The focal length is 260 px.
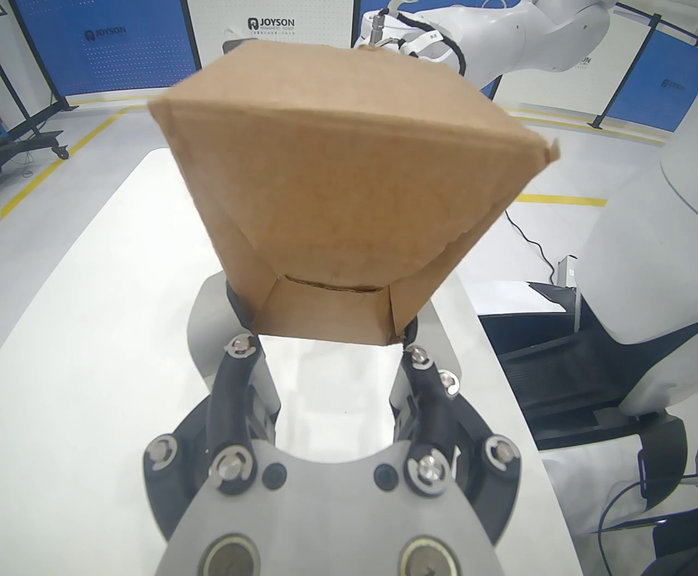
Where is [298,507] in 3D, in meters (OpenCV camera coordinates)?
(-0.007, 0.046, 0.054)

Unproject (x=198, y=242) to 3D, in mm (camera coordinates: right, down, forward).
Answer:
(-212, -79, 404)

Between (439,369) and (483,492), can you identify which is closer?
(483,492)

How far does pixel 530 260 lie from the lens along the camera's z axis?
1354 mm

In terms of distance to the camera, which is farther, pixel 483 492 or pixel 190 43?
pixel 190 43

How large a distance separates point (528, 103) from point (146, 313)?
4.000 meters

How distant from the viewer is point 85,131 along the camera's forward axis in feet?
6.855

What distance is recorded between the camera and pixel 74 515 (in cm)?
18.5

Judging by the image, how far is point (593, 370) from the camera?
0.546m

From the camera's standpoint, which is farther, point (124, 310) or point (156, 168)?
point (156, 168)

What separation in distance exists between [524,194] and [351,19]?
2077mm

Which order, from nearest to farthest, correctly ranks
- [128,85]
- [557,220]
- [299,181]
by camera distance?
[299,181], [557,220], [128,85]

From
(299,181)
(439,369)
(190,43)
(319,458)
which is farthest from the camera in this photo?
(190,43)

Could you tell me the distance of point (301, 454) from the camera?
0.774ft

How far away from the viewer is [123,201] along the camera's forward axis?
45.6cm

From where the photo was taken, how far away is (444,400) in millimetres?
78

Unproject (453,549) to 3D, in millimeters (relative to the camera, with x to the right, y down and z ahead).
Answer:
(23, 50, 47)

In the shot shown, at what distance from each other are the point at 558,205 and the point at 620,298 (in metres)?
1.880

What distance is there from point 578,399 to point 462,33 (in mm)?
721

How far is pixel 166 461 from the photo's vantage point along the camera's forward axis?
2.66 inches

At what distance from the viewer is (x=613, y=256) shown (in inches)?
12.79

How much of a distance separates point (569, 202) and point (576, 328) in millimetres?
1686

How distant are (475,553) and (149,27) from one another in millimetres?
3492
